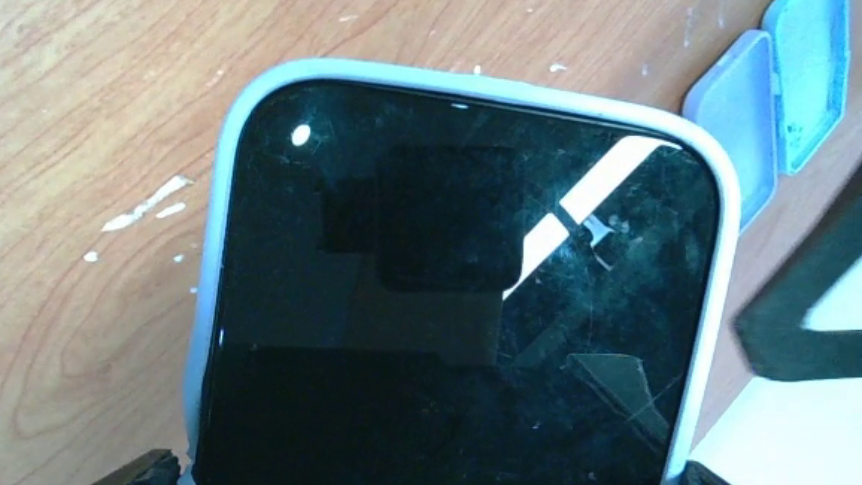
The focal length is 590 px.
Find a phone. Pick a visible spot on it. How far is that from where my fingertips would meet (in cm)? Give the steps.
Where the fingertips would meet: at (426, 478), depth ~ 9.6 cm
Phone: at (466, 273), depth ~ 8.3 cm
Ahead = object depth - fingertip depth = 8.3 - 9.6 = -1.3 cm
Right of the fingertips ~ 0.5 cm
Down from the fingertips ~ -3.3 cm
Straight-line distance = sqrt(ahead**2 + right**2 + down**2) = sqrt((-1.3)**2 + 0.5**2 + (-3.3)**2) = 3.6 cm
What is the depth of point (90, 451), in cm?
23.8
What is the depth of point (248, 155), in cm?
8.0
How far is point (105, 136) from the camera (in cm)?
19.3
